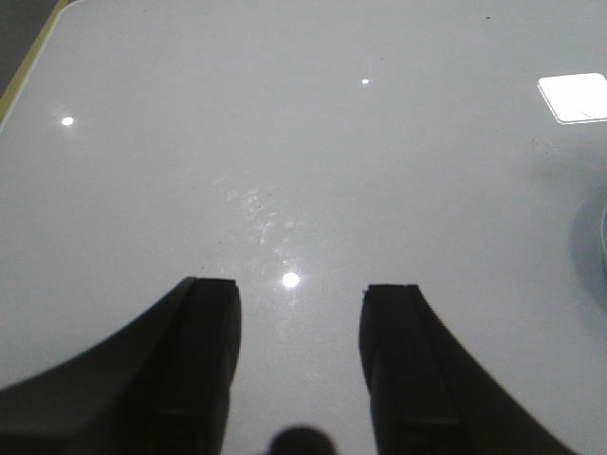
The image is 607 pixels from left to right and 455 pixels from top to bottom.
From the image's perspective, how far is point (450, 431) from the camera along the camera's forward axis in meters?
0.070

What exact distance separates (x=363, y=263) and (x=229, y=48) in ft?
1.229

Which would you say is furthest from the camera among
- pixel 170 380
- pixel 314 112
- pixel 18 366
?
pixel 314 112

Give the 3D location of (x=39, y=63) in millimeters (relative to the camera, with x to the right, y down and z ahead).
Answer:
(-358, -193, 634)

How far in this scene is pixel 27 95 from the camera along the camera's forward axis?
1.939 ft

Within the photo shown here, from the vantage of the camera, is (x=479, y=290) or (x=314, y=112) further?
(x=314, y=112)

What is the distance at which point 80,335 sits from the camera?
14.90 inches

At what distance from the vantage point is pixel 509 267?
38.7 centimetres

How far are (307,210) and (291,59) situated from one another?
0.250 meters

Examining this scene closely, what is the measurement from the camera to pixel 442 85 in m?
0.541

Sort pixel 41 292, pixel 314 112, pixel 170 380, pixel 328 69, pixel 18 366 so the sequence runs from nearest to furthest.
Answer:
pixel 170 380 < pixel 18 366 < pixel 41 292 < pixel 314 112 < pixel 328 69

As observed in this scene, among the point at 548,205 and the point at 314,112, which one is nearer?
the point at 548,205

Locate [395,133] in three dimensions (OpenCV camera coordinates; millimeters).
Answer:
(98, -78, 498)

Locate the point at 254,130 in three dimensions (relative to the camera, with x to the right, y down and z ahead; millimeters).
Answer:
(-55, -85, 518)

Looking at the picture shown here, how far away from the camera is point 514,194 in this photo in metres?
0.433

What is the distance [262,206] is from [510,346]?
242 millimetres

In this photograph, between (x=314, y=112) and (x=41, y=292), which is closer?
(x=41, y=292)

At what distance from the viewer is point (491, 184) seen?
444mm

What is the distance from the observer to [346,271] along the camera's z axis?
0.396 metres

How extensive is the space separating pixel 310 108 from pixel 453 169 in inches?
6.94

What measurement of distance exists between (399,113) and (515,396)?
307 mm

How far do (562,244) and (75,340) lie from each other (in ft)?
1.344

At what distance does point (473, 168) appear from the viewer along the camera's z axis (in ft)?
1.503
